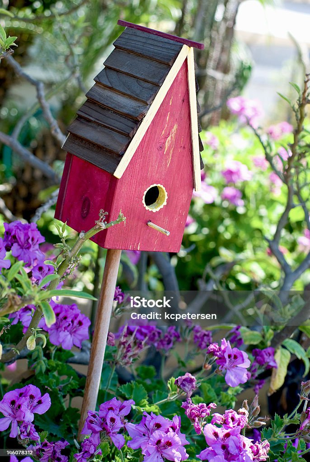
Where along the depth axis is the wooden birdhouse at (x=135, y=145), counting from the camera? [meters] No need to be exact.
Approx. 0.81 m.
Between the birdhouse roof at (x=129, y=98) and point (x=144, y=34), how far is it? [meters] No need to be exact.
Approx. 0.08 m.
How far is point (x=129, y=184) from the roof trim at (x=194, y=121)? [meters] No need to be exact.
Approx. 0.10 m.
Find out if the roof trim at (x=194, y=121) is farther than 2 m from the camera
No.
Depth reading at the birdhouse roof at (x=129, y=98)? [meters] No need to be exact.
Approx. 0.82 m.
Find the distance between point (x=144, y=34) and the camera. [meters] No need to be exact.
Approx. 0.85 m.
Estimate how far from the lens point (x=17, y=246) is. [meters] No need to be exact.
Approx. 0.90 m.
Measure point (x=17, y=246) to the wooden birdhouse at (x=135, y=145), straight line. [meters] No need to be exact.
Approx. 0.20 m.
